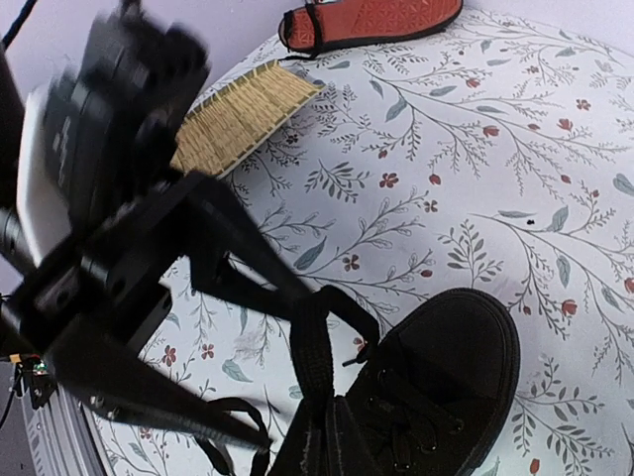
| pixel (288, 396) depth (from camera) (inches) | 8.6 |
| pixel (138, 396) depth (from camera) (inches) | 3.4 |
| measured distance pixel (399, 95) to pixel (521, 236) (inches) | 7.7 |
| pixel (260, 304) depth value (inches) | 6.4 |
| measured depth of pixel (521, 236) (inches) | 8.3 |
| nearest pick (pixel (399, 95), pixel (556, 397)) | pixel (556, 397) |
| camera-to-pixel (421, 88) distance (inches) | 12.6 |
